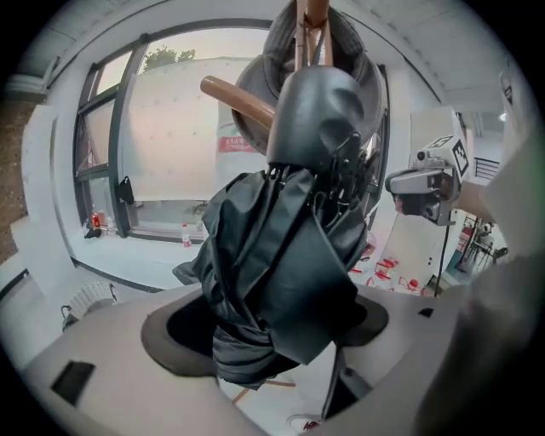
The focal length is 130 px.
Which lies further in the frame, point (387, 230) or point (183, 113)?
point (387, 230)

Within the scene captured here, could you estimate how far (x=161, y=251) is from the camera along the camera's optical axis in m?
0.907

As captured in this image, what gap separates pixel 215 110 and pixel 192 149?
14.02 inches

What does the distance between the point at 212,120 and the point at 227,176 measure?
0.762 metres

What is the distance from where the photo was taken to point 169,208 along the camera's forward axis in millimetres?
1004

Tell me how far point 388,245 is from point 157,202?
2.285 metres

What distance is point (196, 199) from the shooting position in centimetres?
99.0

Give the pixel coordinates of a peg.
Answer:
(234, 94)

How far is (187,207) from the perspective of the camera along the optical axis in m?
1.031

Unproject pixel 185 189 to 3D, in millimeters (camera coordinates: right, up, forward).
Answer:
(-715, 238, 947)

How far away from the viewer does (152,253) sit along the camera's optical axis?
85.0 cm

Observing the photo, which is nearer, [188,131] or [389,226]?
[188,131]

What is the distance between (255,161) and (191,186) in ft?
2.645

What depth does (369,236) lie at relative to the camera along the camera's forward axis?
1021 mm

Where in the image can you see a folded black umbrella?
(281, 256)

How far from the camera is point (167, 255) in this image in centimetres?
90.8

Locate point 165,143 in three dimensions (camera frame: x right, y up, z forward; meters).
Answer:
(-0.862, 0.612, 0.790)

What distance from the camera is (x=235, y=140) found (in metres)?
0.379
